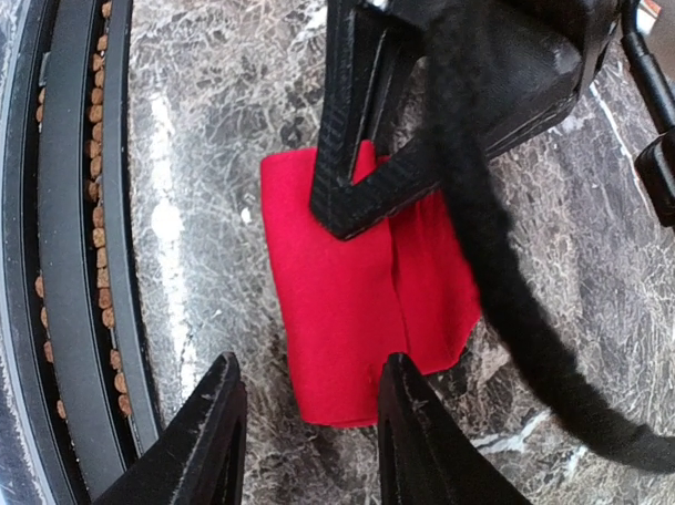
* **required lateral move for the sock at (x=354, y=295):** right
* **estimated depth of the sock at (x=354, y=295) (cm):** 10.8
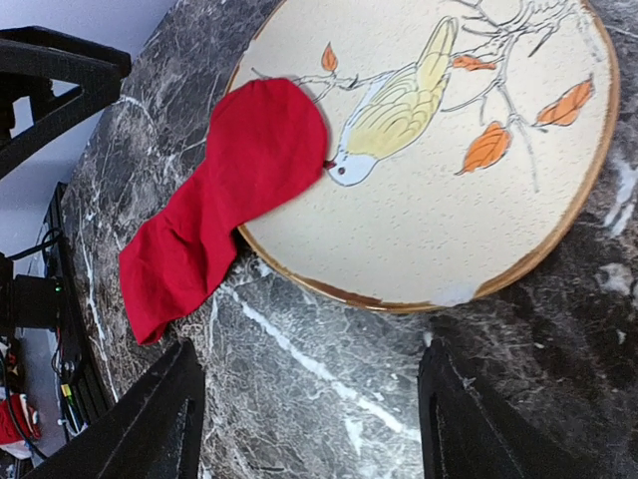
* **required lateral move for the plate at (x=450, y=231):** right
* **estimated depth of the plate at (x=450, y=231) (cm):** 12.2
